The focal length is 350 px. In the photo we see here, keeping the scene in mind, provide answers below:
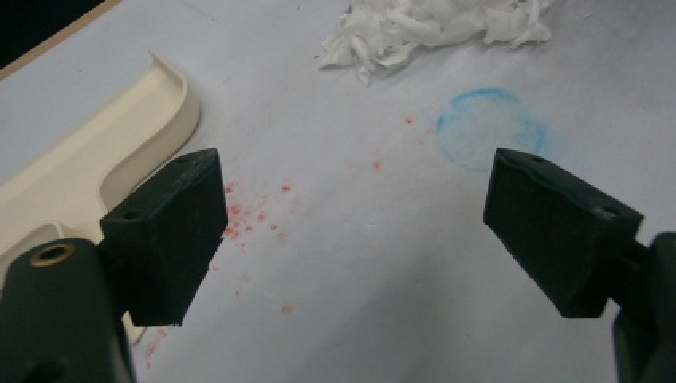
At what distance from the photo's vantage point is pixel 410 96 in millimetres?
181

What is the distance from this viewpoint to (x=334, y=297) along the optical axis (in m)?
0.14

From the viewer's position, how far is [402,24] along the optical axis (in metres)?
0.20

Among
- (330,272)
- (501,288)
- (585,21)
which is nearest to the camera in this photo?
(501,288)

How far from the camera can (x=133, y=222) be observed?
6.8cm

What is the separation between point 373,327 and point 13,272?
0.339 feet

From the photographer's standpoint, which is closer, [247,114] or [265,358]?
[265,358]

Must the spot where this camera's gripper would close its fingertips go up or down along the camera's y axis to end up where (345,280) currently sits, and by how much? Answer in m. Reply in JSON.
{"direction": "down", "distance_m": 0.040}

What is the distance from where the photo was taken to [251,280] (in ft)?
0.50

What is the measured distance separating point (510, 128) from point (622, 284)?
0.338 ft

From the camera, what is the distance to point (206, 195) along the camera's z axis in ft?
0.31

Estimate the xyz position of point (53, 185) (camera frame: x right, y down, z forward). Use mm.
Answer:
(-184, -4, 222)

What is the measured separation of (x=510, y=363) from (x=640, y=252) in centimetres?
6.2

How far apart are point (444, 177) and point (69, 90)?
31.5 cm

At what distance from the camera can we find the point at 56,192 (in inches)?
8.57

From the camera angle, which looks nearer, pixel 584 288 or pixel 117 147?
pixel 584 288

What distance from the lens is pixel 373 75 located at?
0.644 ft

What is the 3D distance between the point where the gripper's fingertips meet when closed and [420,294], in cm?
5.5

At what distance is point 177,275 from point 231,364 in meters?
0.07

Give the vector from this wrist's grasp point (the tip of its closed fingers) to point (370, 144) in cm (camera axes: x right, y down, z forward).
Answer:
(1.1, -1.9, 6.4)

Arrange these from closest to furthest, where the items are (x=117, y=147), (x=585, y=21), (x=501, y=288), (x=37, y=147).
(x=501, y=288)
(x=585, y=21)
(x=117, y=147)
(x=37, y=147)

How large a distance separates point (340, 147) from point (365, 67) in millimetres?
57

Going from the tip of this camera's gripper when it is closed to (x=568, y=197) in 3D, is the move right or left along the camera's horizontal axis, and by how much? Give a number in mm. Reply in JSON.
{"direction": "right", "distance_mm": 43}

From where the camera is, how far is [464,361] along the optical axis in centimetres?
11.4

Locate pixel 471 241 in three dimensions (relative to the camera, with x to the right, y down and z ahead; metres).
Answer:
(0.052, 0.019, 0.134)

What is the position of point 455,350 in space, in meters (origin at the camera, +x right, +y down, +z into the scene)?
(0.040, 0.054, 0.117)

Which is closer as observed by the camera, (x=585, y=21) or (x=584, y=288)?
(x=584, y=288)
